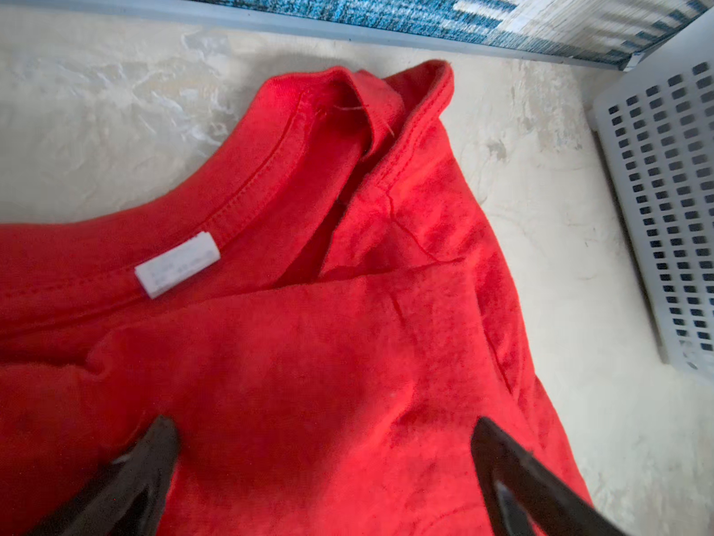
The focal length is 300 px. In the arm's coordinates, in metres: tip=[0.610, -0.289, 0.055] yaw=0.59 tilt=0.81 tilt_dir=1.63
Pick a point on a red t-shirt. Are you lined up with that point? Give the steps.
Red t-shirt: at (324, 362)
Where the gripper would land, going straight down: (286, 410)
Error right in the image ~ 0.008 m
Error up in the image ~ 0.019 m
Image right, in the arm's axes = (cos(yaw), sin(yaw)) = (cos(0.59), sin(0.59)) = (0.831, 0.556)
Image up, in the arm's axes = (-sin(yaw), cos(yaw)) = (-0.556, 0.831)
Move = error right * image right + error up * image up = 0.008 * (0.831, 0.556) + 0.019 * (-0.556, 0.831) = (-0.004, 0.020) m
Target = tip + move = (0.610, -0.289) + (-0.004, 0.020) = (0.606, -0.269) m
Length of the move = sqrt((-0.004)**2 + 0.020**2) = 0.02040 m
Lined up (within 0.02 m)? 0.02040 >= 0.02, so no
